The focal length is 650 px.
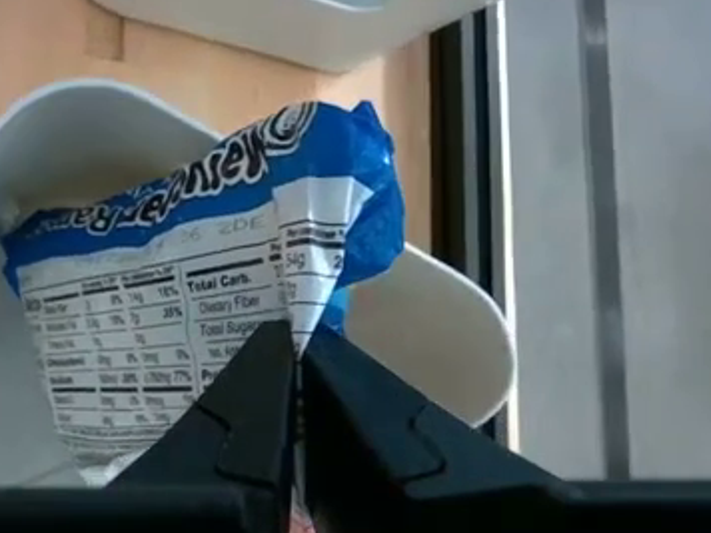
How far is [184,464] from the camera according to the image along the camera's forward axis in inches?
2.39

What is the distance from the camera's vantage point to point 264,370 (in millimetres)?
84

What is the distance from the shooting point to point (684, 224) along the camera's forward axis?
1.749m

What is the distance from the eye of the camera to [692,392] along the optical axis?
1685 millimetres

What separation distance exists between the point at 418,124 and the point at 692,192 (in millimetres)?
1715

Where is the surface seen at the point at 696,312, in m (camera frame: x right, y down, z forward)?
(0.808, 0.109, 1.731)

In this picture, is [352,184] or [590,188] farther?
[590,188]

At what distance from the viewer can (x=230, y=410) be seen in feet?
0.237

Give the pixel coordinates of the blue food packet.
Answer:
[214,290]

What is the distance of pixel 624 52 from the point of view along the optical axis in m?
1.716

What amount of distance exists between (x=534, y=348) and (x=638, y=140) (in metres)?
0.624

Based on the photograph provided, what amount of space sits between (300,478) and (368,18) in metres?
0.151

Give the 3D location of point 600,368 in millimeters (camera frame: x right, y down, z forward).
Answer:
(523, 221, 1538)

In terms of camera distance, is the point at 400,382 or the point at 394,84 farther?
the point at 394,84

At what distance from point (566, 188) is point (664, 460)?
2.132ft

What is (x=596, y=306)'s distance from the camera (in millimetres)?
1557

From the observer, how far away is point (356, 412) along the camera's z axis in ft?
0.245

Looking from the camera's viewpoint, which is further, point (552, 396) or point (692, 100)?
point (692, 100)
